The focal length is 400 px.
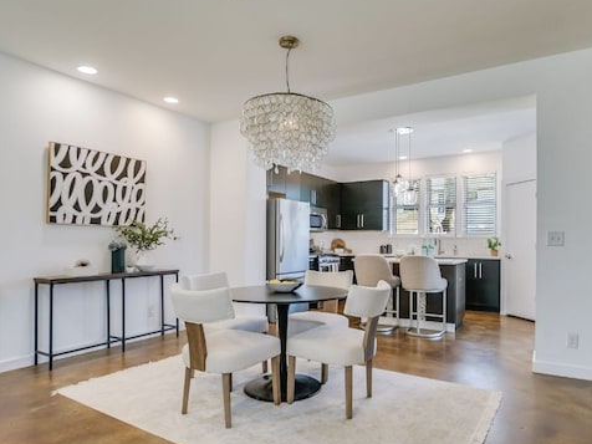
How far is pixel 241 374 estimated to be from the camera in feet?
10.8

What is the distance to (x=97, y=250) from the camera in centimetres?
424

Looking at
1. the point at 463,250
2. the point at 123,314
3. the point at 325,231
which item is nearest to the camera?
the point at 123,314

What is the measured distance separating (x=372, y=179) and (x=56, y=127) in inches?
217

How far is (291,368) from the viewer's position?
8.81ft

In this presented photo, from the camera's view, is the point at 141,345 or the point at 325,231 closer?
the point at 141,345

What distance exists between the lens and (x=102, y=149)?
14.1 ft

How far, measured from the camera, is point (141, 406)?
2.69m

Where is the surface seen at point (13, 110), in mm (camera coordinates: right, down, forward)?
(-2447, -965, 3645)

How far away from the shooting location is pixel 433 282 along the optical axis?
456 cm

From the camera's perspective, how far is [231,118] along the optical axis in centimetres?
533

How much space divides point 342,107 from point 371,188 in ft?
11.4

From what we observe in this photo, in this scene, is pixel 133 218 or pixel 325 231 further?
pixel 325 231

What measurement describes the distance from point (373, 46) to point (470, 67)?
1.03 m

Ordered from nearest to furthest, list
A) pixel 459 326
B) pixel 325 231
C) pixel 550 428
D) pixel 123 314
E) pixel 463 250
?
pixel 550 428 → pixel 123 314 → pixel 459 326 → pixel 463 250 → pixel 325 231

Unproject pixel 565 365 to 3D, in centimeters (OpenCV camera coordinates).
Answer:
(226, 120, 319)

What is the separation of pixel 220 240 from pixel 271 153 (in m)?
2.35

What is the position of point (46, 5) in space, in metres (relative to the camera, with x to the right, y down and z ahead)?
(-1.66, -1.44, 2.82)

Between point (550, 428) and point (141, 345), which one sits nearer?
point (550, 428)

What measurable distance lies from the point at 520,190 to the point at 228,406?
539cm

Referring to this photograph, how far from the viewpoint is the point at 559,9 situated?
2.66 m

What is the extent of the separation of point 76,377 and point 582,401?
385cm

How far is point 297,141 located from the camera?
318cm
